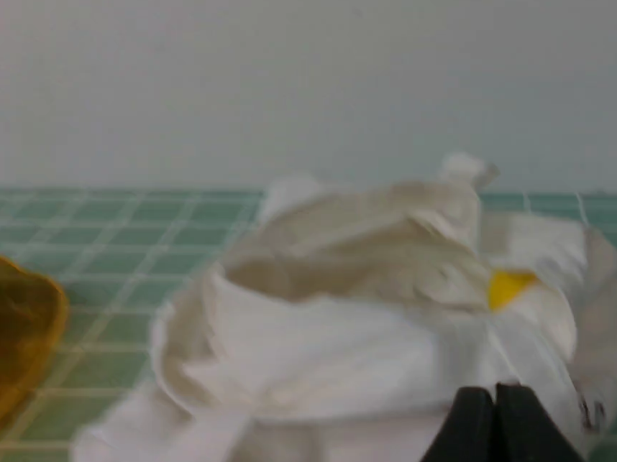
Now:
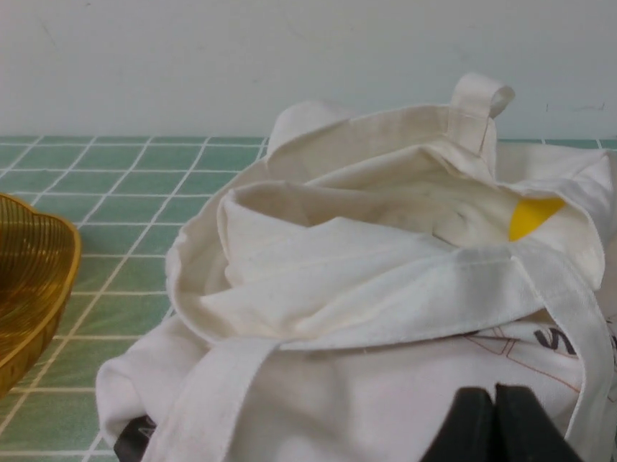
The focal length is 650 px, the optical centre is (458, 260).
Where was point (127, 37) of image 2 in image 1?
[117, 95]
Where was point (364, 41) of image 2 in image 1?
[350, 101]
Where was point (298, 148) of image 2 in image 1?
[284, 219]
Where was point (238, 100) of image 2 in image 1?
[225, 156]
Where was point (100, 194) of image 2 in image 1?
[86, 247]
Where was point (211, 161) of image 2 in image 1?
[199, 214]
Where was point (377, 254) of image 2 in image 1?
[360, 335]
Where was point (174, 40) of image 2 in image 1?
[163, 99]
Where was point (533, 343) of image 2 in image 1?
hidden
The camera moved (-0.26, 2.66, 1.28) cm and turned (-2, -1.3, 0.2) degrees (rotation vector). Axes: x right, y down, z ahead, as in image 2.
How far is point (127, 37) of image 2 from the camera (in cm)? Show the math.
In image 1: (117, 95)
Lens distortion: small
Corrected for the turn = (117, 95) rotated by (2, 1.3, -0.2) degrees = (132, 74)
Parallax in y = 74 - 37 = 37 px
Pixels from centre = 74 - 260 = -186 px
Depth = (focal length · move down - pixels from centre · move ahead) / parallax = (650 · 2.66 - (-186) · 1.28) / 37 = (1729 - (-238.08)) / 37 = 1967.08 / 37 = 53.2 cm
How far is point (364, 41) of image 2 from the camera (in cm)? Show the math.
In image 1: (350, 101)
Lens distortion: small
Corrected for the turn = (350, 101) rotated by (2, 1.3, -0.2) degrees = (364, 78)
Parallax in y = 78 - 41 = 37 px
Pixels from centre = 78 - 260 = -182 px
Depth = (focal length · move down - pixels from centre · move ahead) / parallax = (650 · 2.66 - (-182) · 1.28) / 37 = (1729 - (-232.96)) / 37 = 1961.96 / 37 = 53.0 cm
